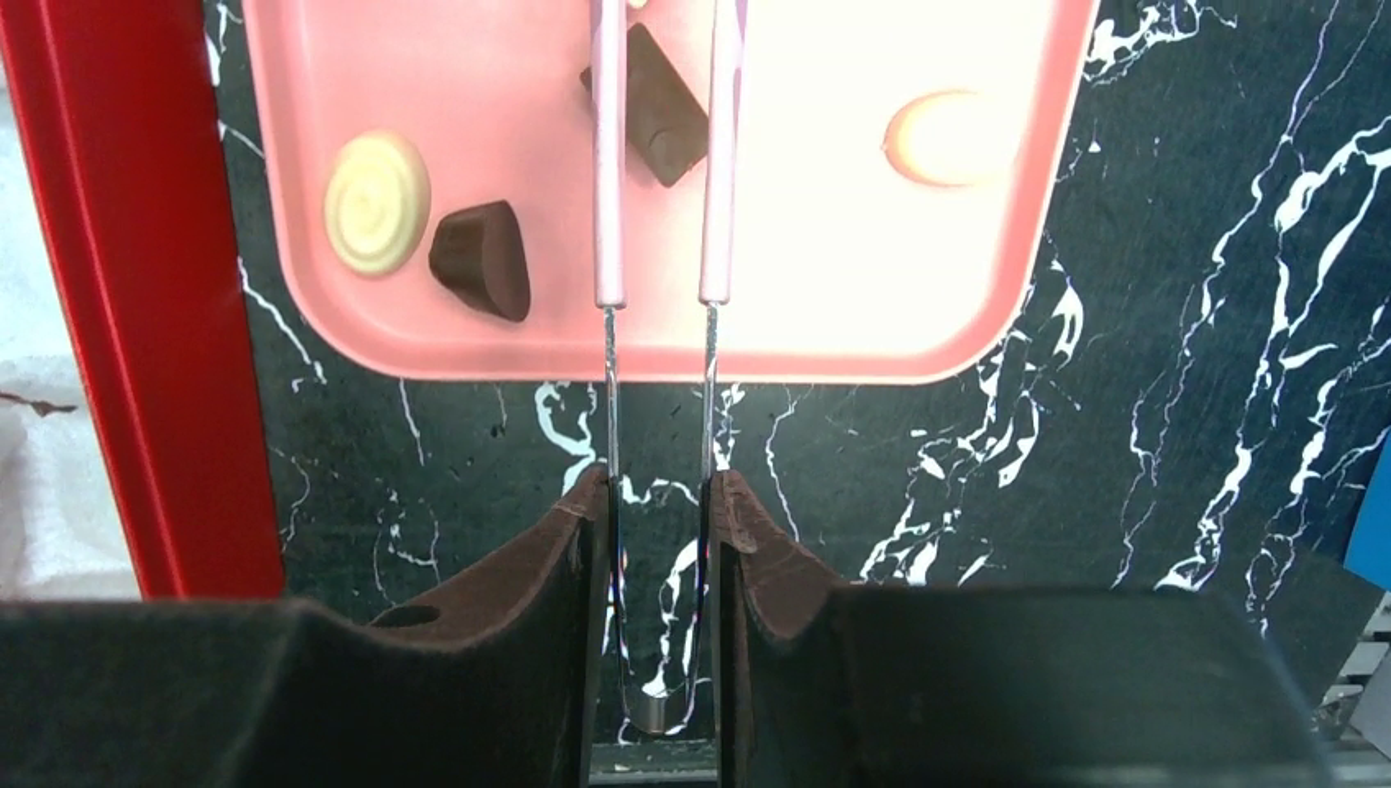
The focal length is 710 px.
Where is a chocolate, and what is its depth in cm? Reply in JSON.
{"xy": [476, 247], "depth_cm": 18.0}
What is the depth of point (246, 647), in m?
0.033
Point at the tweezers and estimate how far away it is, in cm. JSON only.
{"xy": [658, 713], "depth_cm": 29.2}
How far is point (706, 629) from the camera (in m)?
0.277
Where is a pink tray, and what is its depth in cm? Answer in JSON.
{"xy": [881, 261], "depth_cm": 22.7}
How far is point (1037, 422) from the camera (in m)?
0.266
